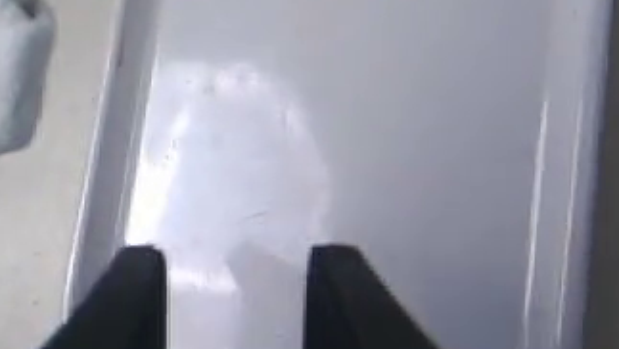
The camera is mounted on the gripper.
the tray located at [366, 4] side relative to gripper (left/right) ... Right.
axial distance tip to the tray ... 8 inches.
